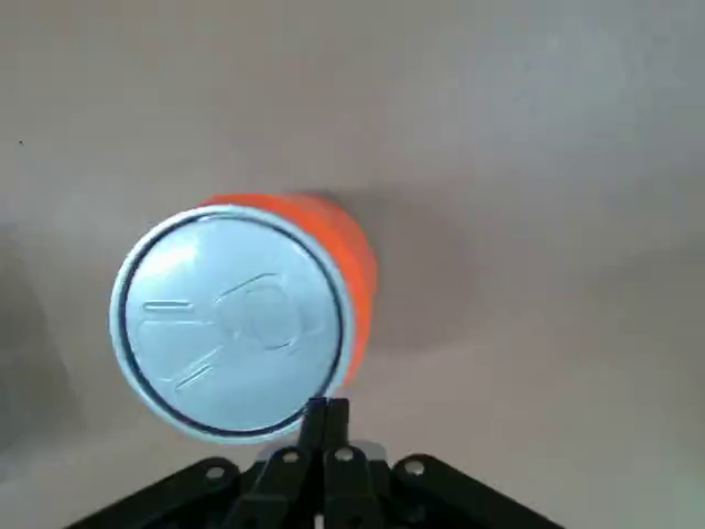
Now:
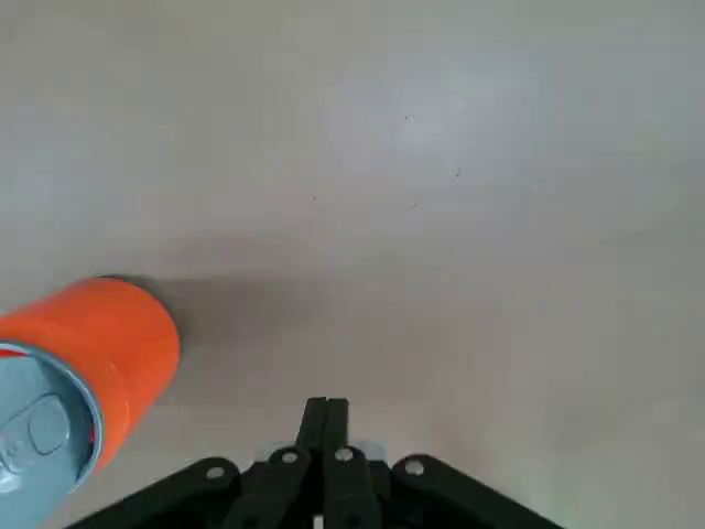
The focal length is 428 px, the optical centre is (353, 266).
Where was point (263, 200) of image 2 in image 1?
[461, 68]
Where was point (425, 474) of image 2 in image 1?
on the gripper
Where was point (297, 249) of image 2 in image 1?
[511, 125]
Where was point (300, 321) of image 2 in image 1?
[523, 220]
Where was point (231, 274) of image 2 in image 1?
[431, 172]
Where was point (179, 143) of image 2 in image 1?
[353, 19]
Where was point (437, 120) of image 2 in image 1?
out of view
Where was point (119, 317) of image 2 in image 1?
[325, 211]
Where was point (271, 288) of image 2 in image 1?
[482, 182]
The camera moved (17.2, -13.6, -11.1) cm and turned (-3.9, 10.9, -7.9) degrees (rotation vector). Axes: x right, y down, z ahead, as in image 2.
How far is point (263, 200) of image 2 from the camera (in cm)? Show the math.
Match in image 1: (461, 68)
Lens distortion: small
Without the rotation = (461, 68) rotated by (3.9, -10.9, 7.9) degrees = (408, 51)
Shift in y = 51 - 200 = -149 px
Pixels from centre = 51 - 266 = -215 px
Depth = (focal length × move down - pixels from centre × move ahead) / shift = (428 × (-13.6) - (-215) × (-11.1)) / (-149) = (-5820.8 - 2386.5) / (-149) = -8207.3 / (-149) = 55.1 cm
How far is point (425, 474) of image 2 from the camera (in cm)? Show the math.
Match in image 1: it moves with the camera, so can't triangulate
Estimated depth ≈ 9.8 cm
